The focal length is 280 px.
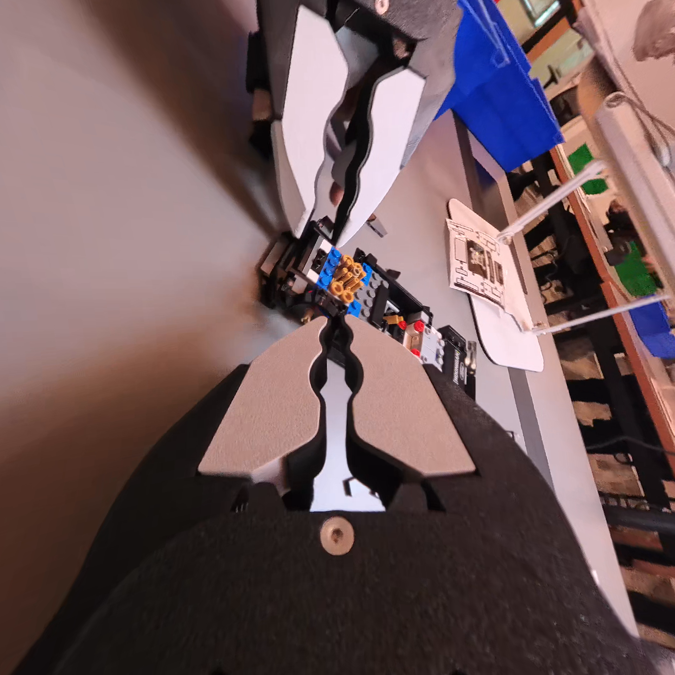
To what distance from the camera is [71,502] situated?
93mm

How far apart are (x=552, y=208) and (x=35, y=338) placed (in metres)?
2.157

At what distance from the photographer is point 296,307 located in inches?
6.19

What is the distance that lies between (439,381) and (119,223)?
15.1 cm

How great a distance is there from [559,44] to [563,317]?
3185 mm

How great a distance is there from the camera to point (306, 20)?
0.119 metres

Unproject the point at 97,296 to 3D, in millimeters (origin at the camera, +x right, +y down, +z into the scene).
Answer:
(-97, -17, 115)

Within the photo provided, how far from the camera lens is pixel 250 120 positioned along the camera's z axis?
196 mm

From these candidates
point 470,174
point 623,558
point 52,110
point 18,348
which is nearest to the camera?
point 18,348

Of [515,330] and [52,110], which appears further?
[515,330]

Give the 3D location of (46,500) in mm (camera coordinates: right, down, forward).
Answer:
(-93, 52, 90)

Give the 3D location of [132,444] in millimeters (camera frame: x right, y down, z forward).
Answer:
(-78, 41, 107)

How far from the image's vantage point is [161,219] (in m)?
0.139

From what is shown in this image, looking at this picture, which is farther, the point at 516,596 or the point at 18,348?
the point at 18,348

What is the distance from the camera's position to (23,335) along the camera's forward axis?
3.87 inches

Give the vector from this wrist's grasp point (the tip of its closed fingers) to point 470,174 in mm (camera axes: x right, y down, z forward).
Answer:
(219, -261, 322)

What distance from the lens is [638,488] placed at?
247.1 cm

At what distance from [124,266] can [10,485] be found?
85mm

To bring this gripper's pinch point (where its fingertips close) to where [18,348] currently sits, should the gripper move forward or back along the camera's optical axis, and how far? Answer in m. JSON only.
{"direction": "back", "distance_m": 0.048}

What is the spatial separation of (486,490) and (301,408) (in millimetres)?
48

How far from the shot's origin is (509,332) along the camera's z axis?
1.160 ft

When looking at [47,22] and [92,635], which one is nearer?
[92,635]

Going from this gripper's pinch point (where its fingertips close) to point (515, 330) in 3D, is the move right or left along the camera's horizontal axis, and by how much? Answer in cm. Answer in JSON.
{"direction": "right", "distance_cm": 23.3}

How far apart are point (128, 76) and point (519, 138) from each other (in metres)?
0.655

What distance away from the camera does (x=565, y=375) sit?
2.714 m

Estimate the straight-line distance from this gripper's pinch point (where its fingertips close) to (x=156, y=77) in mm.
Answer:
174

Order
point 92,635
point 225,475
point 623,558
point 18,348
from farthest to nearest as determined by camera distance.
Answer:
point 623,558 > point 18,348 > point 225,475 > point 92,635
